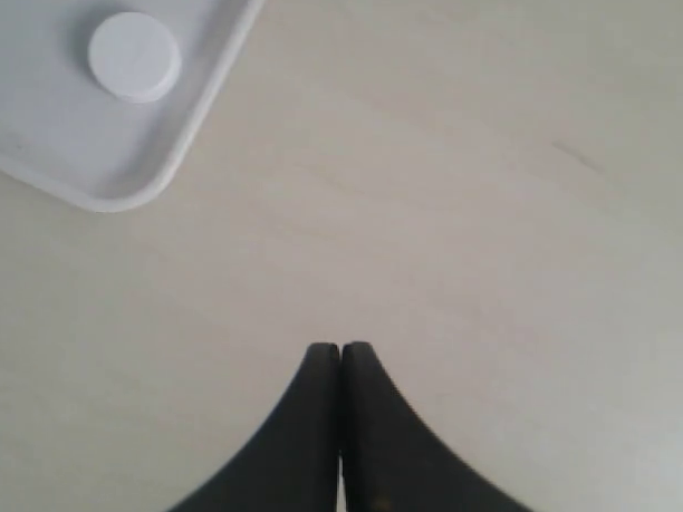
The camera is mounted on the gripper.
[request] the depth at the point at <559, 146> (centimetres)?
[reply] 28.4
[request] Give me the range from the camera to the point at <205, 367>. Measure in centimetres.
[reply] 27.1
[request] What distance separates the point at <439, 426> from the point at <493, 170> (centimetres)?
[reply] 13.3
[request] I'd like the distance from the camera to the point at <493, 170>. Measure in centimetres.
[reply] 28.2
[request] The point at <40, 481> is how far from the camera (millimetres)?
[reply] 266
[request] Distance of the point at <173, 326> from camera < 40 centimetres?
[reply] yes
